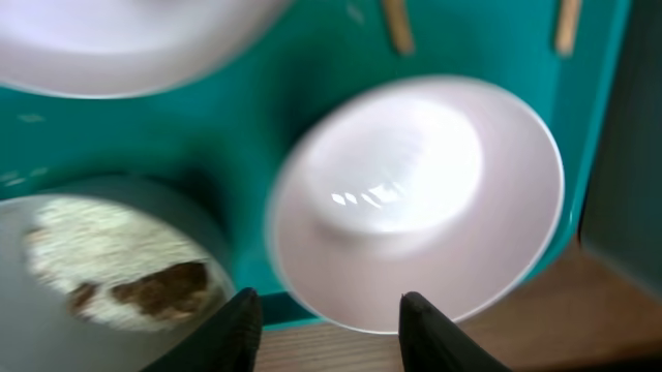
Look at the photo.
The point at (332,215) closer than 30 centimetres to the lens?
yes
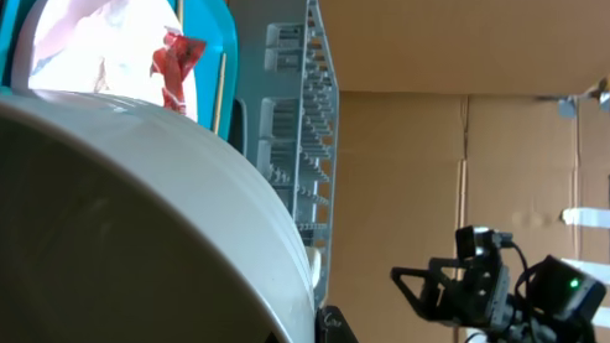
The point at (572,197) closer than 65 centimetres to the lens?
no
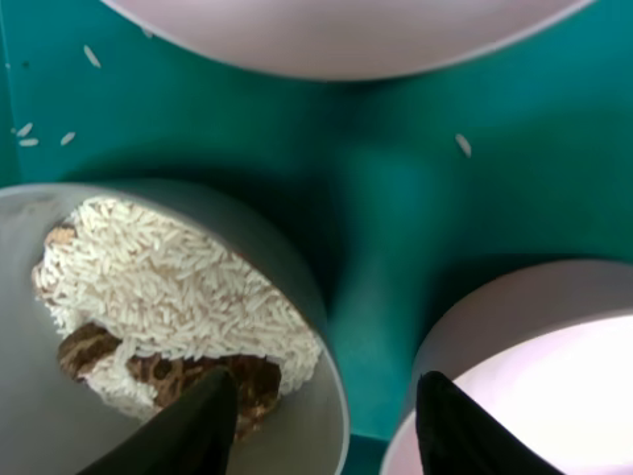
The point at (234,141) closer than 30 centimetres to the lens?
yes
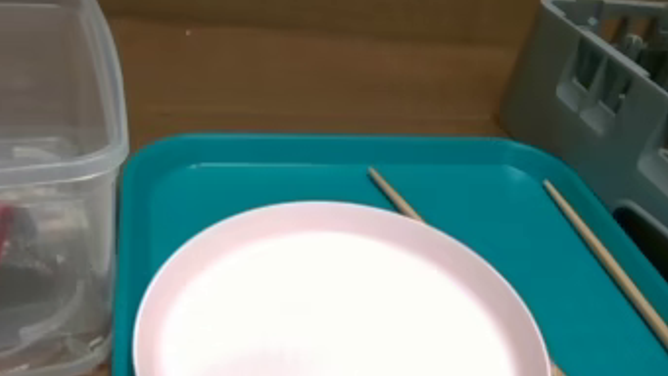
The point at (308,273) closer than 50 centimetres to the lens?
yes
